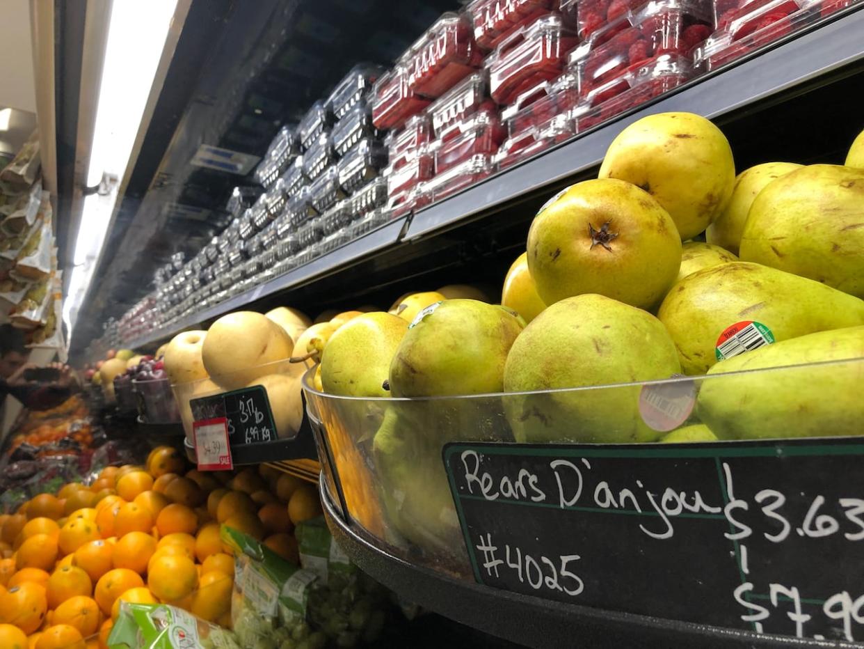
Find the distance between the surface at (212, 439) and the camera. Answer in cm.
around 66.9 cm
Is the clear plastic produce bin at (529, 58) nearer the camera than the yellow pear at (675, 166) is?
nope
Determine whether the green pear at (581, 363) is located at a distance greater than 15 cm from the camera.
yep
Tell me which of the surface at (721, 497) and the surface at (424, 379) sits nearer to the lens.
the surface at (721, 497)
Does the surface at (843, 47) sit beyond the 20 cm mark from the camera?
yep
